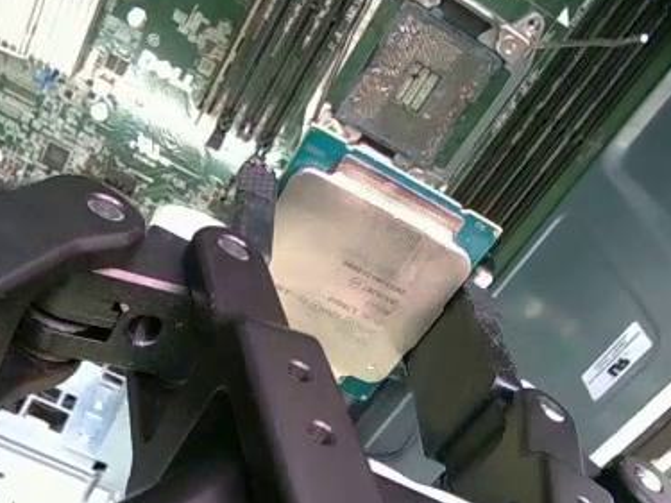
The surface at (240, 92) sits 32.2 centimeters from the camera.
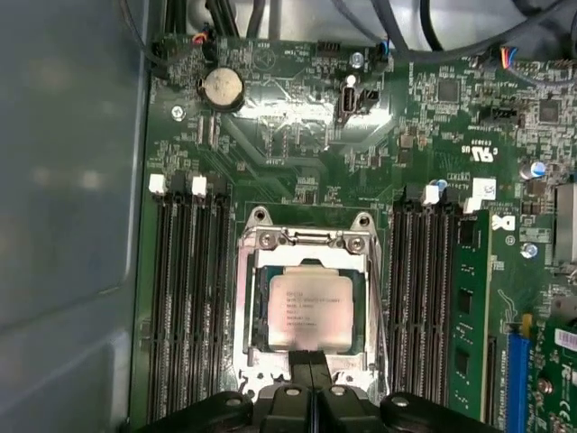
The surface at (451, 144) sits 19.5 centimeters from the camera.
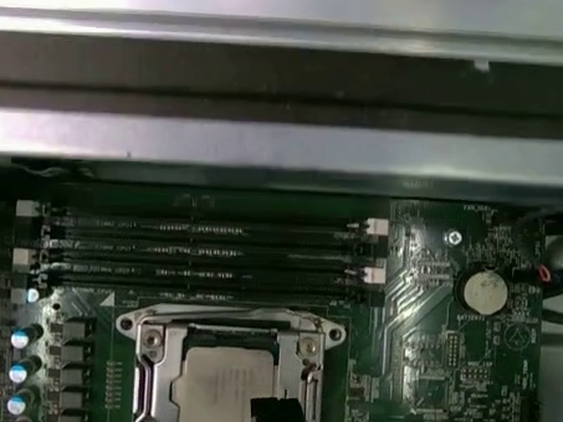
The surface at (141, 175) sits 21.3 centimeters from the camera.
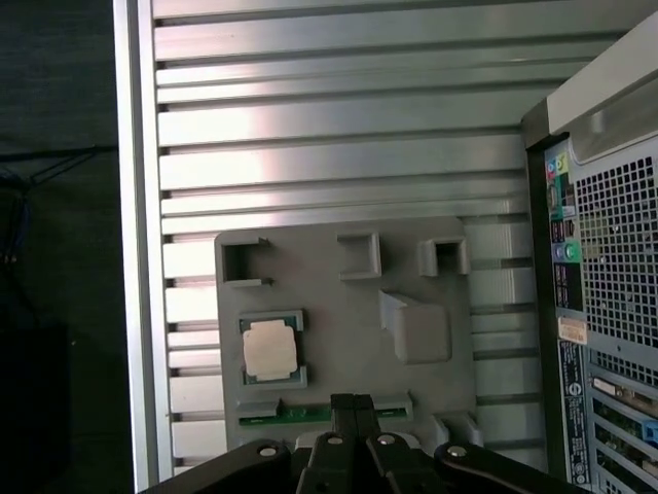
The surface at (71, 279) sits 121.1 centimeters from the camera.
